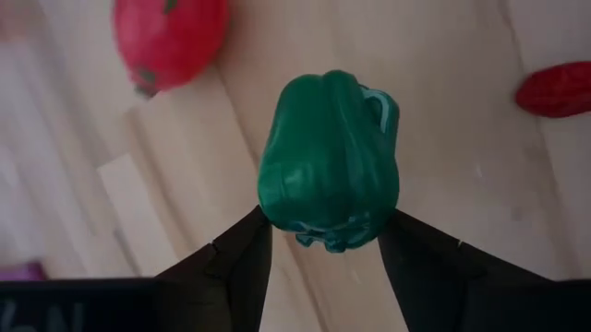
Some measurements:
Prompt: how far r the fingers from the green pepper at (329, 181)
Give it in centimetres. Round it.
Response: My estimate: 3 cm.

